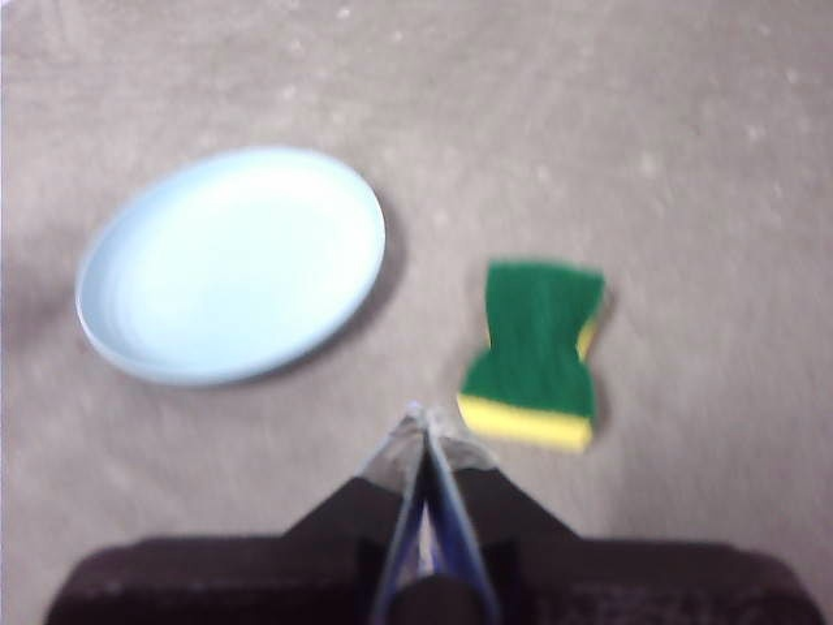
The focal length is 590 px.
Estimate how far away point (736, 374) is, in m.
0.323
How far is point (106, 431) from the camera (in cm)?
34.1
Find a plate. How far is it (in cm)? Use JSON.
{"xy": [247, 257], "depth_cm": 40.7}
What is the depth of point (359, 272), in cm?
38.2
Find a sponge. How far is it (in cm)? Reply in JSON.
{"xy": [527, 389], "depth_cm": 29.2}
